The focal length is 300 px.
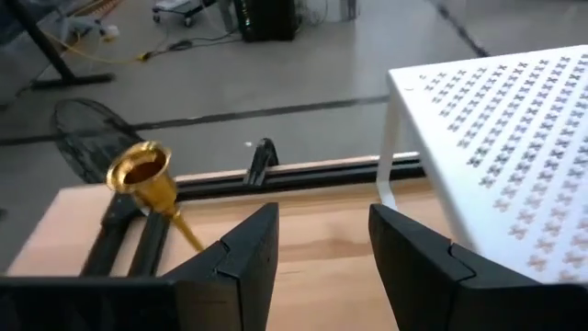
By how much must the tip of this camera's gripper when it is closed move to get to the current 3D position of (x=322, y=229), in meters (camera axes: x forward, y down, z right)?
(0.237, 0.051, 0.021)

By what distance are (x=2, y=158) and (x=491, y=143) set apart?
2.89 meters

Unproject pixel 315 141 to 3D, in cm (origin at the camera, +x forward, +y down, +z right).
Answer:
(181.8, -16.7, 11.8)

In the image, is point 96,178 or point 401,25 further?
point 401,25

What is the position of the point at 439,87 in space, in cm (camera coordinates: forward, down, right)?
(23.2, -6.3, 11.3)

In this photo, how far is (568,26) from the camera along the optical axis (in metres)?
2.35

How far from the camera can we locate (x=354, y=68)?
2.34 m

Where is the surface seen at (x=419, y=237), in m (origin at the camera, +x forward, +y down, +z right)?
(0.076, 0.018, 0.031)

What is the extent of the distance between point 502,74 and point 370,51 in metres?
2.48

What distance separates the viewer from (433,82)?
9.38 inches

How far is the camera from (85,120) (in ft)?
4.34

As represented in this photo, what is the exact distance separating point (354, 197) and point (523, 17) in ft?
10.41

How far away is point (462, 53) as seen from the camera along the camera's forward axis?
7.487 feet

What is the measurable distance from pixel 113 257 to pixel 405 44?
2.68 metres

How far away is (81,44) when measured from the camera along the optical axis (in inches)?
133.02

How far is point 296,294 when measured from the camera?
0.30 meters

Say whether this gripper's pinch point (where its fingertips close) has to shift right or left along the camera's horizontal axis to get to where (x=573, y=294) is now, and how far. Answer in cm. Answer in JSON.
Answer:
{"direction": "right", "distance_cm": 2.3}

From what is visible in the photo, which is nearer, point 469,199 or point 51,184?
point 469,199

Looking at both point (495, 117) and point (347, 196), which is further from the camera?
point (347, 196)

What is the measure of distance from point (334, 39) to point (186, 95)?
1405 millimetres

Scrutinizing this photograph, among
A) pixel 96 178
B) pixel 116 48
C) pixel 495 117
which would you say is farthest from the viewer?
pixel 116 48

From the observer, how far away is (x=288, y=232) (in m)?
0.35

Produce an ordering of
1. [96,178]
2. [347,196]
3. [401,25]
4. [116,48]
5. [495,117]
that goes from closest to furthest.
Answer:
[495,117] → [347,196] → [96,178] → [401,25] → [116,48]

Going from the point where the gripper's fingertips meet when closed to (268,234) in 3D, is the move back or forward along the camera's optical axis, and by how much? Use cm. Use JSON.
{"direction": "back", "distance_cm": 2.8}

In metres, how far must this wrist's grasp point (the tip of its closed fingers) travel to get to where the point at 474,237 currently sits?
0.09

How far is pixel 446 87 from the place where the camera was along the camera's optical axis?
0.23m

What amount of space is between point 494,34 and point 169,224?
293.7 centimetres
